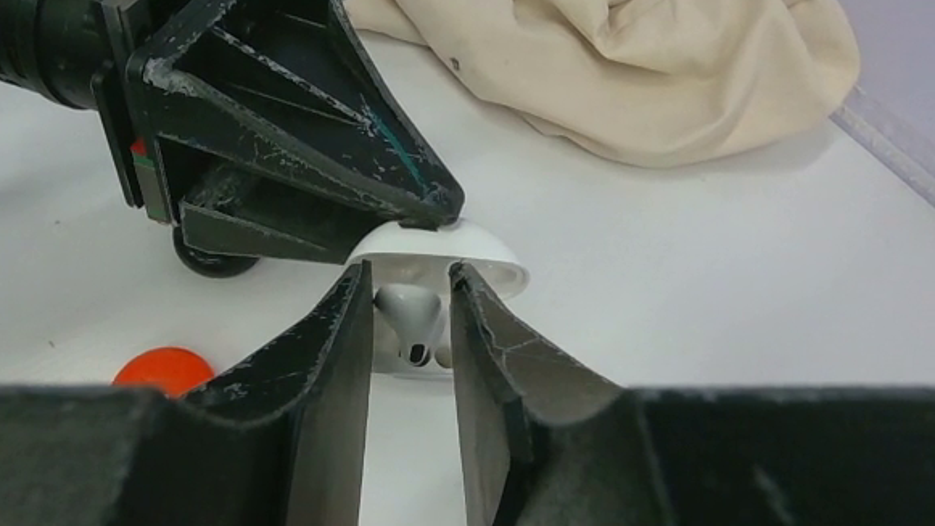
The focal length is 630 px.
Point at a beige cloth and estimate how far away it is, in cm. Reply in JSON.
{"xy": [597, 16], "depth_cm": 42.6}
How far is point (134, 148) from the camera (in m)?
0.168
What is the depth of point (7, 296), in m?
0.308
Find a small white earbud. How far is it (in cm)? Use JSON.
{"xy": [411, 309], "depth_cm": 15.4}
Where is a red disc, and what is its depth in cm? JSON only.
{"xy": [174, 370], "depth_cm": 28.7}
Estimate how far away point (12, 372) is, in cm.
29.0
